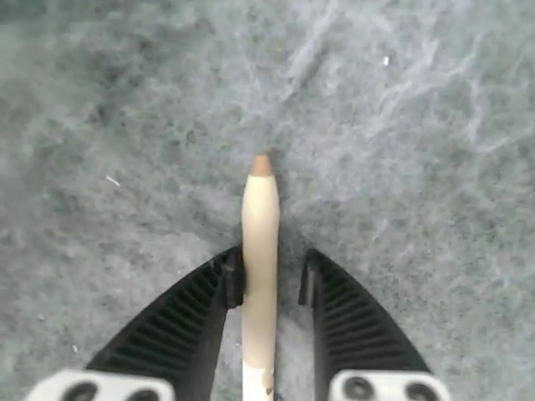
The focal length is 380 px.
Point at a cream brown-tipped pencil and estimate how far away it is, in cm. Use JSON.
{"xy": [260, 210], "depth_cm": 11.7}
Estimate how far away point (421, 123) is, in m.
0.115
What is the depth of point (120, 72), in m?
0.111
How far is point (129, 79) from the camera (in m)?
0.112
